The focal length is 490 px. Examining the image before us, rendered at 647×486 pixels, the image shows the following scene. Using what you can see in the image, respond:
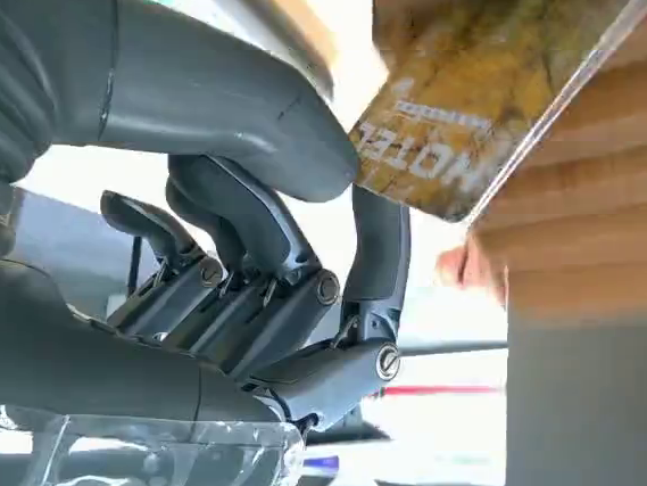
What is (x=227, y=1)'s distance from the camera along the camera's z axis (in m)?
0.196

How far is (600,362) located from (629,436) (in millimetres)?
43

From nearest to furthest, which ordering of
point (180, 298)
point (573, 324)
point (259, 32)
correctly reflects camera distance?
point (180, 298), point (259, 32), point (573, 324)

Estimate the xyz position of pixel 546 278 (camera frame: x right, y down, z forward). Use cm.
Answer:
(9.6, 1.5, 20.6)

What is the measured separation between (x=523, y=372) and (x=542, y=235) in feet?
0.485

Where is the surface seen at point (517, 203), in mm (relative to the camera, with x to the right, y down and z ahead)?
(71, -15, 175)

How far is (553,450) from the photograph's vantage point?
0.896ft

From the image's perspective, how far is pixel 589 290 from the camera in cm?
19.4

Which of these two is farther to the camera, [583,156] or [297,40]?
[297,40]

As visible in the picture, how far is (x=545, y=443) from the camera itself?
0.277m

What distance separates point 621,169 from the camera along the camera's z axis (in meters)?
0.156

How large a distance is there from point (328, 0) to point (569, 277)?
158 millimetres

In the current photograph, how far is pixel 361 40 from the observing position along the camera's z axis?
24.1 cm

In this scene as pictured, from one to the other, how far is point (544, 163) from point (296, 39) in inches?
5.07

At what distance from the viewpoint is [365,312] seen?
131 millimetres

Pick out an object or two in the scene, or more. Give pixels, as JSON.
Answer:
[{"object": "yellow-brown card", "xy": [473, 104]}]

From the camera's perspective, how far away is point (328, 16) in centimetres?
22.5

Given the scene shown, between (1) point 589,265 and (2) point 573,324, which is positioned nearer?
(1) point 589,265
